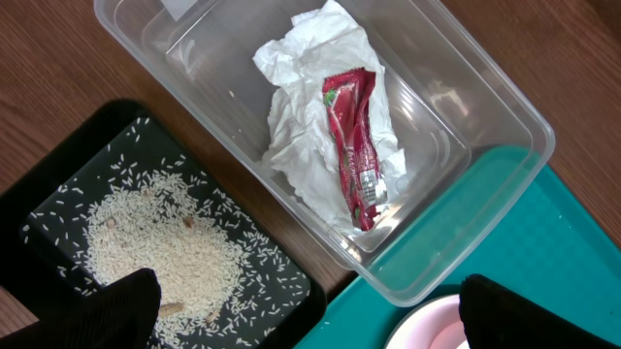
Which one's further back, the spot at pixel (125, 315) or the spot at pixel (389, 26)? Answer in a sentence. Between the spot at pixel (125, 315) and the spot at pixel (389, 26), the one lying at greater depth is the spot at pixel (389, 26).
Compute the depth of the spot at pixel (121, 137) in camera coordinates. Answer in a sentence. The z-distance from the camera to the spot at pixel (121, 137) is 302 mm.
Determine the distance from the spot at pixel (389, 26) to the spot at pixel (121, 137). Answer in a sentence. Going straight from the spot at pixel (389, 26) to the spot at pixel (121, 137) covers 282 mm.
Between the spot at pixel (554, 251) and the spot at pixel (186, 295), which is at greater depth? Answer in a sentence. Ranking the spot at pixel (554, 251) and the spot at pixel (186, 295) by depth, the farther comes out as the spot at pixel (554, 251).
